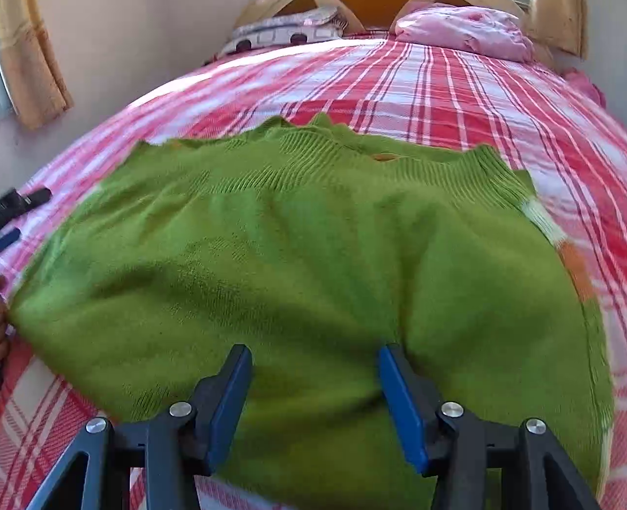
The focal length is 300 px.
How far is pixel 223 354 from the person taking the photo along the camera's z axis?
0.383ft

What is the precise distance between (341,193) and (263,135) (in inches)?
6.09

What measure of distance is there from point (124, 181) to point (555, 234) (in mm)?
346

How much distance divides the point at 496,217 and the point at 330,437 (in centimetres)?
13.7

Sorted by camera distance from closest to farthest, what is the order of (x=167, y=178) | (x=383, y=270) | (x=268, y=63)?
(x=383, y=270)
(x=167, y=178)
(x=268, y=63)

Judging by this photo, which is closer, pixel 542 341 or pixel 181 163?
pixel 542 341

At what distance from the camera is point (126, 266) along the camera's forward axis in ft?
0.502

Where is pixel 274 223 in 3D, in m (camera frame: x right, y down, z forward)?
(-0.021, -0.017, 0.161)

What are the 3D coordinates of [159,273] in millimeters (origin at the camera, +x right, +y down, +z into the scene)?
(-82, 9, 145)

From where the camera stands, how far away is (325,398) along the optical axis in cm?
10.1

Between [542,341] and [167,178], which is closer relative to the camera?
[542,341]

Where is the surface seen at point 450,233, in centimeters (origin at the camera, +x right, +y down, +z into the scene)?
(6.3, -1.0, 12.8)

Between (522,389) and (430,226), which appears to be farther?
(430,226)

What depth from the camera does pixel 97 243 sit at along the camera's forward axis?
18.0cm

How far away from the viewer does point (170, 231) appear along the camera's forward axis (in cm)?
17.4

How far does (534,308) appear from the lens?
9.3 cm

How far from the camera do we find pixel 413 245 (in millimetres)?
135

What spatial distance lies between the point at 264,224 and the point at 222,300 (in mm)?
50

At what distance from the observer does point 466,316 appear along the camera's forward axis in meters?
0.103

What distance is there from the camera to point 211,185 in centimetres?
20.9

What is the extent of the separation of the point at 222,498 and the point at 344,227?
13.4cm

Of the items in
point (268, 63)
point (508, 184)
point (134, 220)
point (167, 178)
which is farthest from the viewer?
point (268, 63)

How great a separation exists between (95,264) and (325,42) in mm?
1257
